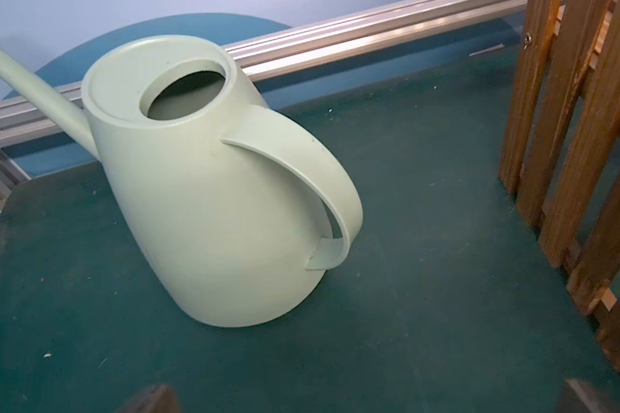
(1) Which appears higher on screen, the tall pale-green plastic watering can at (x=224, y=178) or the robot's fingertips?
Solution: the tall pale-green plastic watering can at (x=224, y=178)
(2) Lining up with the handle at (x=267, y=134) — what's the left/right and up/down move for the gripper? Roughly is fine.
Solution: 0.05 m left, 0.00 m up
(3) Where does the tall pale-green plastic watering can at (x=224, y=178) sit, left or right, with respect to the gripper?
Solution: left
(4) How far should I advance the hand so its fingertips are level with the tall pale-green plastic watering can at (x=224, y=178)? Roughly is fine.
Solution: 0.12 m
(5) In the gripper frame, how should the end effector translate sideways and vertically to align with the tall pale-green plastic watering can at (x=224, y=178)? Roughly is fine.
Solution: 0.08 m left, 0.02 m down
